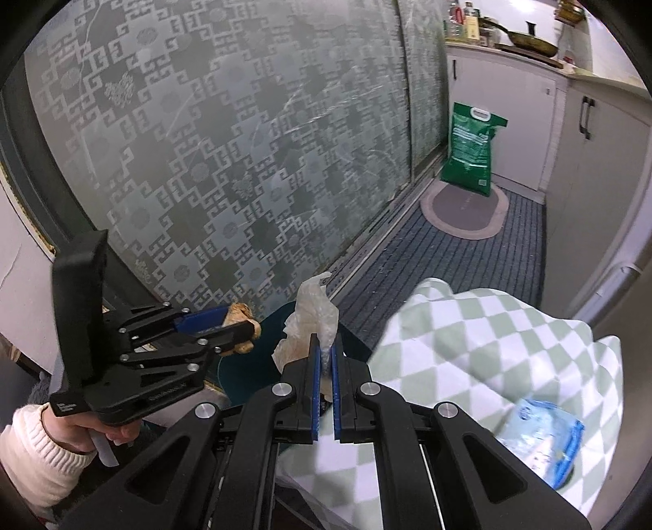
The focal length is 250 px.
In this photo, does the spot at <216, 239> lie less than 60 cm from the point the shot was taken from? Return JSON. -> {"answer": true}
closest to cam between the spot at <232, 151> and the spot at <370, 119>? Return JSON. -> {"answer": "spot at <232, 151>"}
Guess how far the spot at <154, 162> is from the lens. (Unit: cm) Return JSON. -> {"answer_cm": 25.1}
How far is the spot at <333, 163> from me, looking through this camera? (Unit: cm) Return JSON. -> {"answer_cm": 53.4}
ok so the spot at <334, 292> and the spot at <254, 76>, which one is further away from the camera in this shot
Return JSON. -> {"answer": "spot at <334, 292>"}
